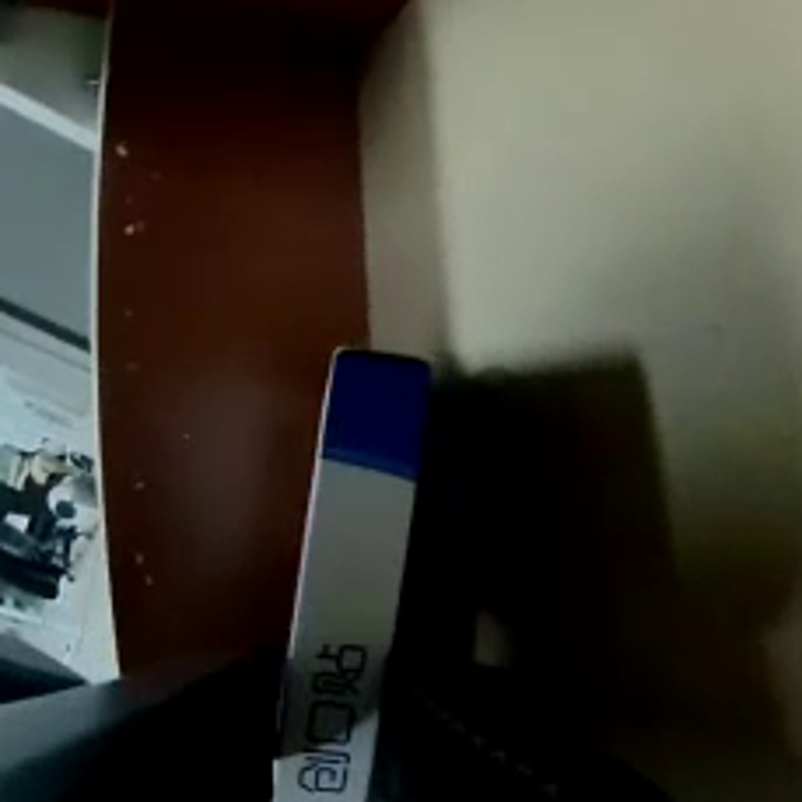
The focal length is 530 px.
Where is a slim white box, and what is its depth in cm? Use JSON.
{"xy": [362, 544], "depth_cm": 10.5}
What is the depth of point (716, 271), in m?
0.091
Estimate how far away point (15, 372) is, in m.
0.464
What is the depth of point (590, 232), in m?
0.117
